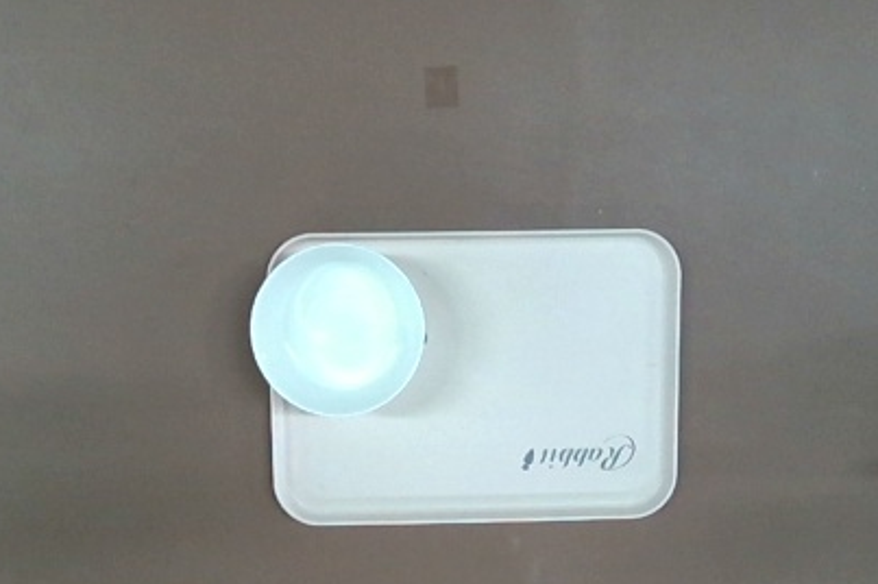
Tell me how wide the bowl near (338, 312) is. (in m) 0.119
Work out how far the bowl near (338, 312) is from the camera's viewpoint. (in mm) 612
